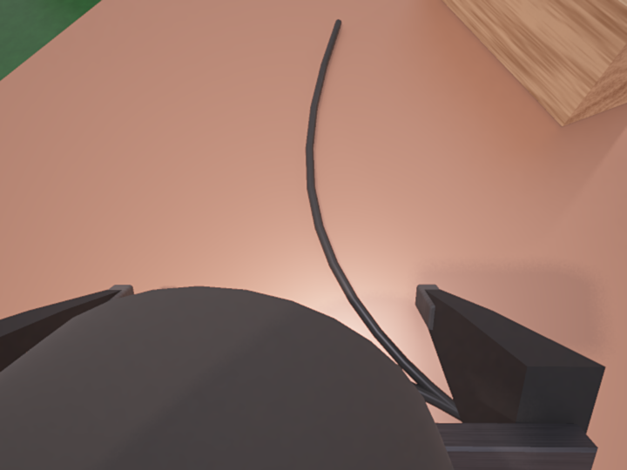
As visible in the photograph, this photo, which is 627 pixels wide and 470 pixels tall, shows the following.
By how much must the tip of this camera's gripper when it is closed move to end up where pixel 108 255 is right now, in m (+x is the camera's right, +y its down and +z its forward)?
(-0.079, -0.013, 0.029)

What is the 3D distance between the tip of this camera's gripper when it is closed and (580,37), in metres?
0.160

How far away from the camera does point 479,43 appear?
191 mm

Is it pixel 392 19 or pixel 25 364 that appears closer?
pixel 25 364

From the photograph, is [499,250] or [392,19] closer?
[499,250]

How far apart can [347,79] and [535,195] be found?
111 millimetres

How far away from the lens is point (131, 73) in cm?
21.1

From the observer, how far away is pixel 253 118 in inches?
7.25

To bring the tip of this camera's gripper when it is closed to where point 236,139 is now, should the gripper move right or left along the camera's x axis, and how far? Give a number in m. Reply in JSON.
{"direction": "left", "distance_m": 0.026}

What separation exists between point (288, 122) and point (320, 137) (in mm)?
20

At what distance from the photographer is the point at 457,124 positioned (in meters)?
0.169

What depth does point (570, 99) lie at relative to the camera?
152 millimetres

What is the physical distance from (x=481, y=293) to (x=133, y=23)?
0.891 ft

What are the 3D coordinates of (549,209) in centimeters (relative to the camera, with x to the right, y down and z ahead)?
(9.9, -1.1, 14.4)

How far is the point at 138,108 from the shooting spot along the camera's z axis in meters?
0.197

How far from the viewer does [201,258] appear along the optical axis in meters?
0.151

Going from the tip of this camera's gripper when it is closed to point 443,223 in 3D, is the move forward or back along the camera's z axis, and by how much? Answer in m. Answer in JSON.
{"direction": "forward", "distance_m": 0.020}

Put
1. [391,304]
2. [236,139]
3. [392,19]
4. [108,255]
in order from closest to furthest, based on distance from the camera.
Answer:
[391,304] < [108,255] < [236,139] < [392,19]

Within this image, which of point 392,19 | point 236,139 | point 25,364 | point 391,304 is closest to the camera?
point 25,364

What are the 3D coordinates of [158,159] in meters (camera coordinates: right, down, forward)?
(-0.081, -0.039, 0.178)

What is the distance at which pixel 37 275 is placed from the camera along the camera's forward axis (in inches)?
6.13

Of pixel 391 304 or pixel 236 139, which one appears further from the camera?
pixel 236 139

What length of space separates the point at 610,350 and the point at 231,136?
18.4 cm

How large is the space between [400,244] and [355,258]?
0.065 ft

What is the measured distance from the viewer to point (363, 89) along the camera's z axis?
185mm

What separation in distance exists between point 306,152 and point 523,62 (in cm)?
11.7

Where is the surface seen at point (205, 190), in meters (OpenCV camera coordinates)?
(-0.052, -0.022, 0.167)
